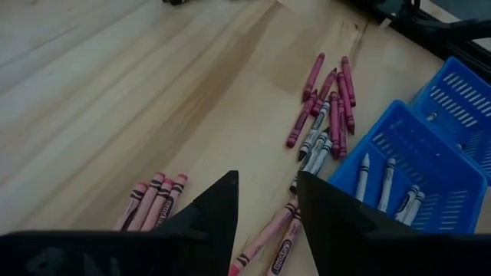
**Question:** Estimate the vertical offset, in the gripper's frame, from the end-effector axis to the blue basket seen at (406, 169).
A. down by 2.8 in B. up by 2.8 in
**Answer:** A. down by 2.8 in

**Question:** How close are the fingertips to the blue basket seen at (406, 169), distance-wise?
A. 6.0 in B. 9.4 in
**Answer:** B. 9.4 in

